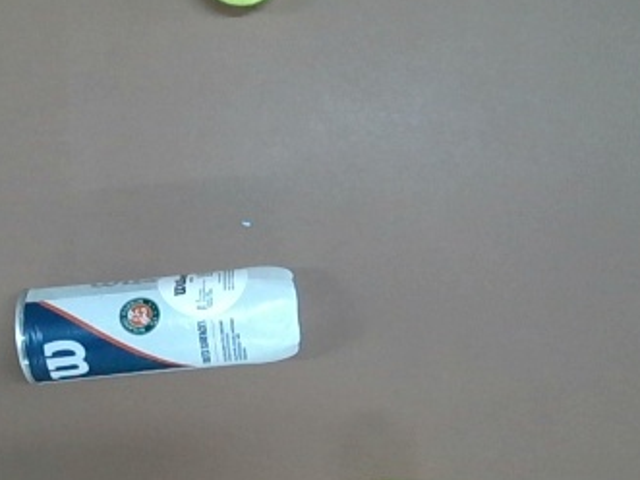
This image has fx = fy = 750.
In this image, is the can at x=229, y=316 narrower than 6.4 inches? yep
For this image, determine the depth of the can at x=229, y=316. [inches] about 21.9 inches
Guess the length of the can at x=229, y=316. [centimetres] about 21.0 centimetres
